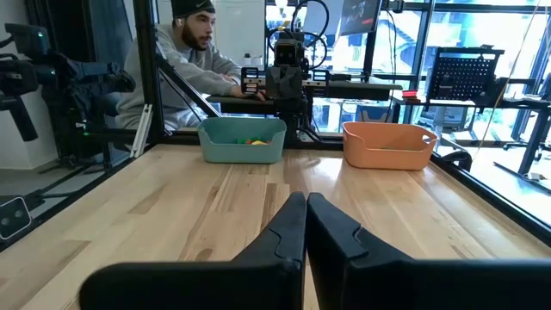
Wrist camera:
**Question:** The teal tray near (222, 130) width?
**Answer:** 18.4cm

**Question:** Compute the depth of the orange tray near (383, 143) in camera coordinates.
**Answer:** 74.1cm

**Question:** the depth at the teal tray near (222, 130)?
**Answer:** 72.5cm

